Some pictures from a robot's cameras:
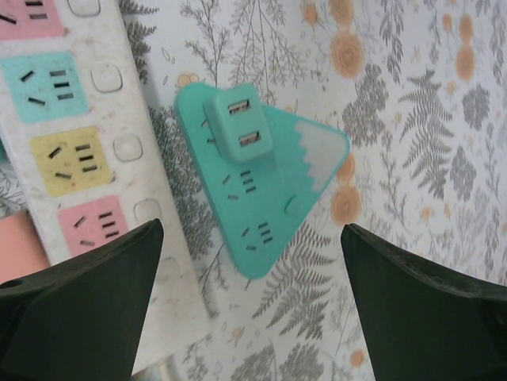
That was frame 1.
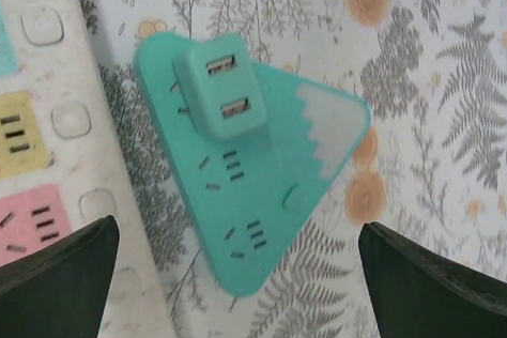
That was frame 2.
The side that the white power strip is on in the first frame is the left.
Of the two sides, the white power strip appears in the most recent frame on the left.
